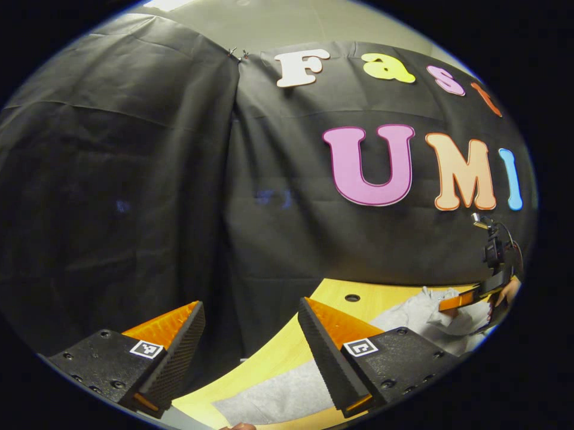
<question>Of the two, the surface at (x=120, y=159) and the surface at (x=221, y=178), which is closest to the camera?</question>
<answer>The surface at (x=120, y=159).</answer>
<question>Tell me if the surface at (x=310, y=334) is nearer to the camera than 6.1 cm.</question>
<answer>No.</answer>
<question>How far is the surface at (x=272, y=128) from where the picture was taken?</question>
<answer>Approximately 73.7 cm.</answer>
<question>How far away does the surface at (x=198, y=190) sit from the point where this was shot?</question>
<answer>Approximately 53.8 cm.</answer>
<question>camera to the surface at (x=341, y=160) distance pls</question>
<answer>Approximately 66.1 cm.</answer>
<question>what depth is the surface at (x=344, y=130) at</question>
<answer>Approximately 63.3 cm.</answer>
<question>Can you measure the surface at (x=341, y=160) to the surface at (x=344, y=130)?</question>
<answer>Approximately 13.4 cm.</answer>
